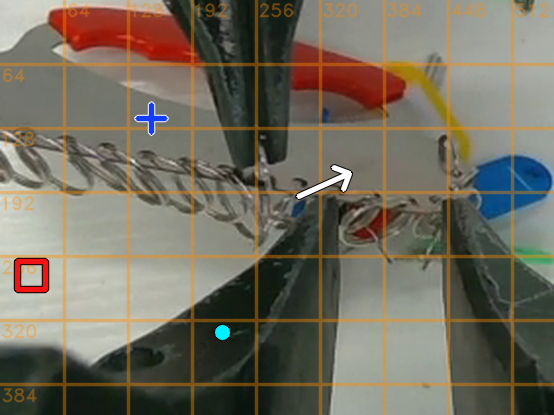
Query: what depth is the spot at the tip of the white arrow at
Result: Roughly 21.3 cm.
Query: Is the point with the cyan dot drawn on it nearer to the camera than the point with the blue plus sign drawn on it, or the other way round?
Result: The point with the cyan dot drawn on it is closest.
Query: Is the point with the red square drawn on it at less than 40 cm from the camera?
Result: Yep.
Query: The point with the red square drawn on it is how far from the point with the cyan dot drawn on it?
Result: Looks like 18.4 cm.
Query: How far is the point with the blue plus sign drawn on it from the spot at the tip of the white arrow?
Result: About 5.6 cm.
